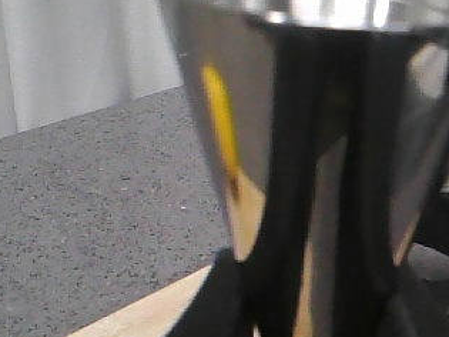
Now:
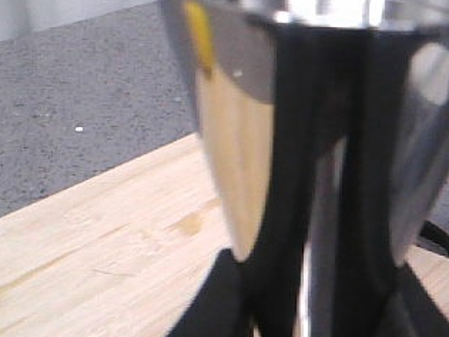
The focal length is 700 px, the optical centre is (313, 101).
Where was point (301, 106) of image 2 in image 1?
moved
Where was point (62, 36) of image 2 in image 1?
[161, 103]
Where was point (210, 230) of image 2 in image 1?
hidden
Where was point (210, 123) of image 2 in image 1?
moved
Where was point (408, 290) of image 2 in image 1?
on the gripper
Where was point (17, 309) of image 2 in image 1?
out of view
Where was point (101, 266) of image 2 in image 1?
out of view
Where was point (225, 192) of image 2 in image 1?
moved
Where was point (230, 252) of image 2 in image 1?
on the gripper
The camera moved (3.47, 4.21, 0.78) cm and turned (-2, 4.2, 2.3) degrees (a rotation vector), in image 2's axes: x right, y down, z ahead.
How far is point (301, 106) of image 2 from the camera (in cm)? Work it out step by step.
In image 1: it moved, so can't triangulate
Estimated depth ≈ 7.1 cm
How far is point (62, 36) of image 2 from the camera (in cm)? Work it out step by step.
In image 1: (161, 103)
Lens distortion: small
With the camera's turn undone = (161, 103) rotated by (2, -4.2, -2.3) degrees = (106, 86)
Disparity in y = 86 − 36 = 50 px
Pixels from centre = 86 − 101 = -15 px
Depth = (focal length × move down − pixels from centre × move ahead) ÷ disparity = (700 × 4.21 − (-15) × 0.78) ÷ 50 = (2947 − (-11.7)) ÷ 50 = 2958.7 ÷ 50 = 59.2 cm
